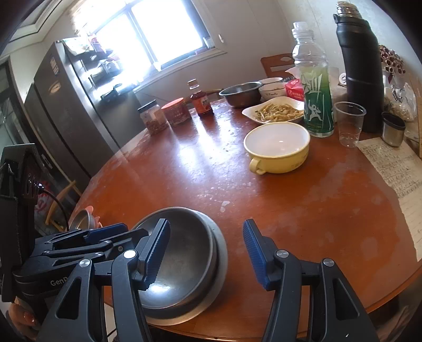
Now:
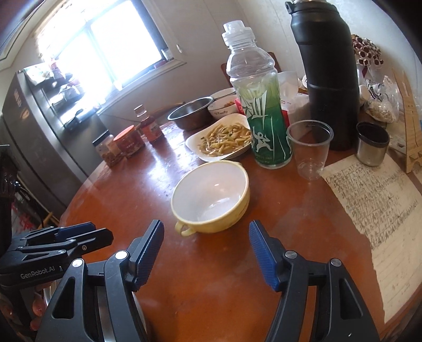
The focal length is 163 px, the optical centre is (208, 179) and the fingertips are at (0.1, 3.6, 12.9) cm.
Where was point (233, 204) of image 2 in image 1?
[300, 147]
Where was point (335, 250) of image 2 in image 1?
[373, 193]
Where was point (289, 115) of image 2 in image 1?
[333, 99]
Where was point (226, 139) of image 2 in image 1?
[278, 113]
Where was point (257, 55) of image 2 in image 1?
[316, 48]
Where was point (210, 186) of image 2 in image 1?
[275, 140]
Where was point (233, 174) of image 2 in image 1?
[296, 130]
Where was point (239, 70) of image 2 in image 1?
[304, 56]
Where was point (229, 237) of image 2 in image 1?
[292, 179]
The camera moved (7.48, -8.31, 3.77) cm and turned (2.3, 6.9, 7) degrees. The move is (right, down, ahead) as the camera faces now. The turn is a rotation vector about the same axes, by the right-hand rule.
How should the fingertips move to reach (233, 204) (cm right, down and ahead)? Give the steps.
Same point in image 1: (300, 147)
Lens distortion: too large to triangulate
Estimated depth ≈ 23.2 cm
Right of the camera = (x - centre x) × depth / focal length = (233 - 208) × 23.2 / 163 = 3.6 cm
Down from the camera = (y - centre y) × depth / focal length = (204 - 179) × 23.2 / 163 = 3.6 cm
From the fingertips = (right, down, depth) - fingertips = (3.6, 3.6, 23.2) - (0.1, 3.6, 12.9) = (3.5, 0.0, 10.3) cm
Is that point where the fingertips would close? no
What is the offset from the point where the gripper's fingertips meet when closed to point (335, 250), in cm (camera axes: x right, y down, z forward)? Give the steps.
Same point in image 1: (373, 193)
Lens distortion: too large to triangulate
Estimated depth ≈ 13.1 cm
Right of the camera ≈ 14.6 cm
Down from the camera ≈ 8.1 cm
From the fingertips = (right, down, depth) - fingertips = (14.6, 8.1, 13.1) - (0.1, 3.6, 12.9) = (14.5, 4.5, 0.2) cm
Is that point where the fingertips would close? no
